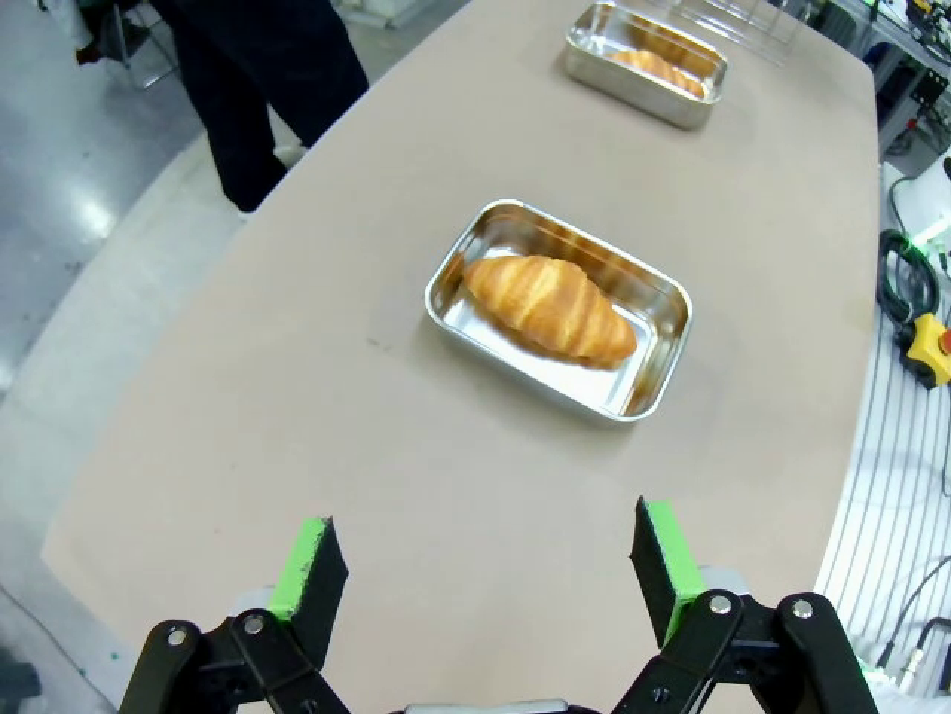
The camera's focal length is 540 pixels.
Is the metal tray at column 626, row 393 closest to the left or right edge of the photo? right
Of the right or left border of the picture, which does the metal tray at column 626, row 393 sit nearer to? right
